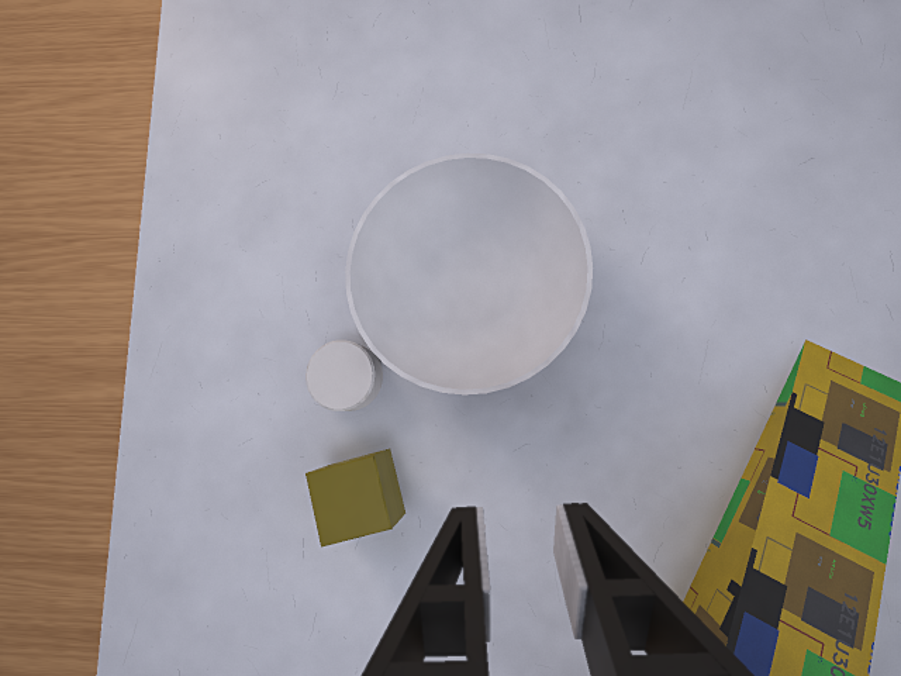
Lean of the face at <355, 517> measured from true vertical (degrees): 90
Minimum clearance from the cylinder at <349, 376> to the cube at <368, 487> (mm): 29
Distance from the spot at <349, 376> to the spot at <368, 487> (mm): 68
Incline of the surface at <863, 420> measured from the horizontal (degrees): 18
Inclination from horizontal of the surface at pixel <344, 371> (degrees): 0
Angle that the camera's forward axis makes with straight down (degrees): 10
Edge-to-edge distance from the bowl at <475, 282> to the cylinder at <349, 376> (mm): 11
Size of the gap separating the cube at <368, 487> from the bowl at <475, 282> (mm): 46
